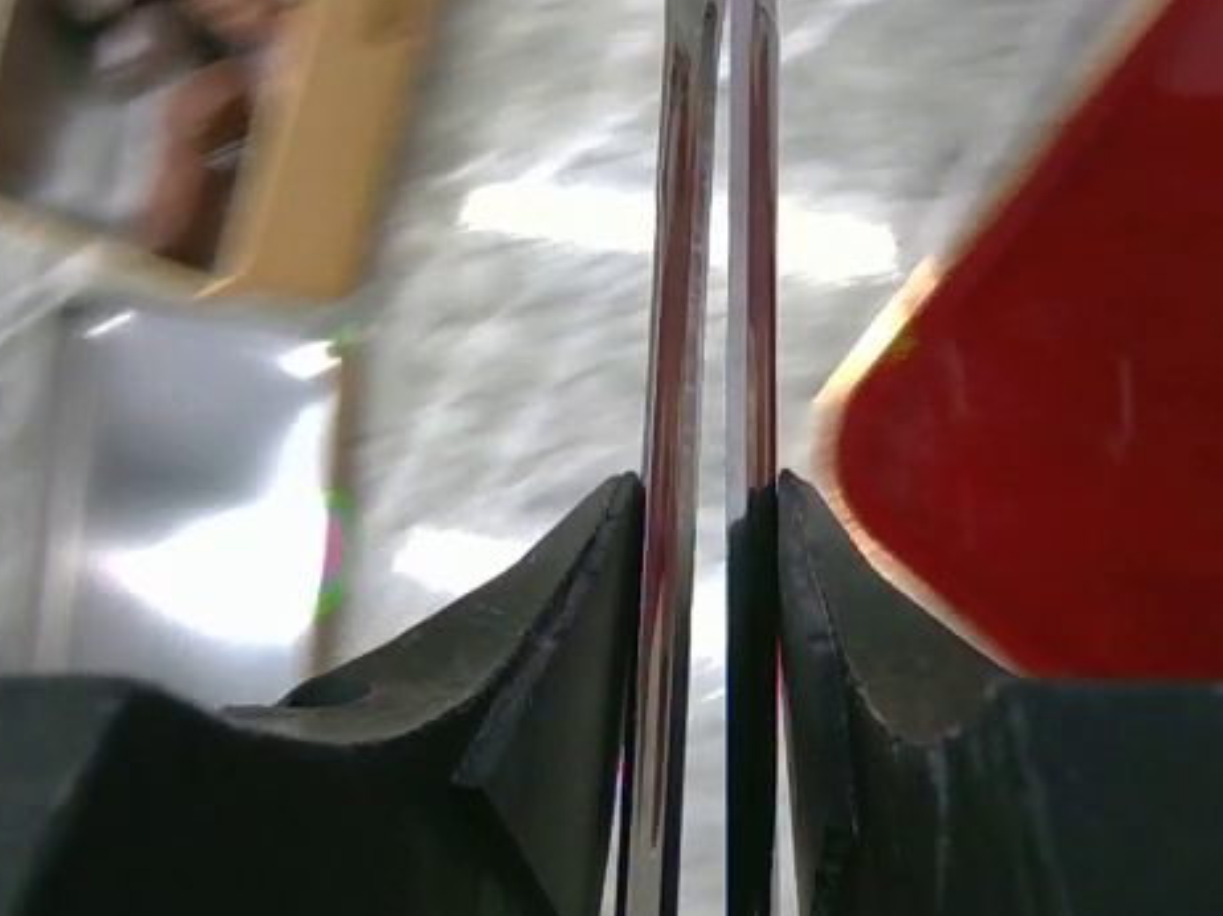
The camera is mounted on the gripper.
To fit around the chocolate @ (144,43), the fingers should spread 0.02 m.
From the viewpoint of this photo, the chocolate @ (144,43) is 0.33 m away.
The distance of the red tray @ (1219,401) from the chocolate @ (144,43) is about 0.34 m.
